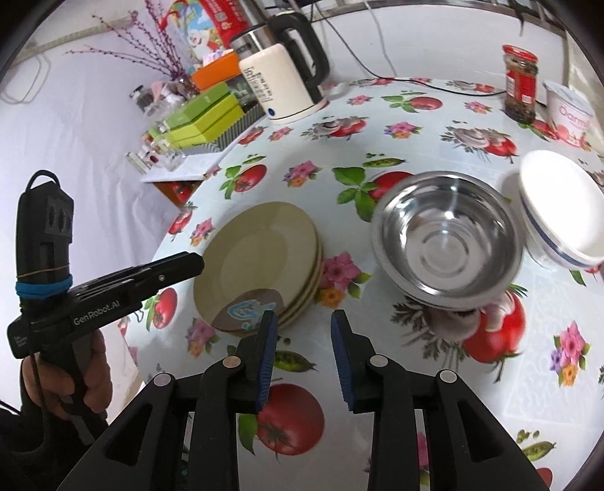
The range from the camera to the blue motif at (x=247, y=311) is 198 millimetres.
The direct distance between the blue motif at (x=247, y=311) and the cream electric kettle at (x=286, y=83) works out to 430 millimetres.
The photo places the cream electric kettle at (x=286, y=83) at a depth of 369 millimetres.
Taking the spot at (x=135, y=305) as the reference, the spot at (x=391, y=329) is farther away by 58 millimetres.
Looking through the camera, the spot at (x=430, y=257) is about 184 millimetres away.
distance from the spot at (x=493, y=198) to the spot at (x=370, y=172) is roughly 157 millimetres
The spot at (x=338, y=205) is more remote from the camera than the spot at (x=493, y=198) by 119 millimetres.
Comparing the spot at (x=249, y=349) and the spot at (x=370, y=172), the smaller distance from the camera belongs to the spot at (x=249, y=349).
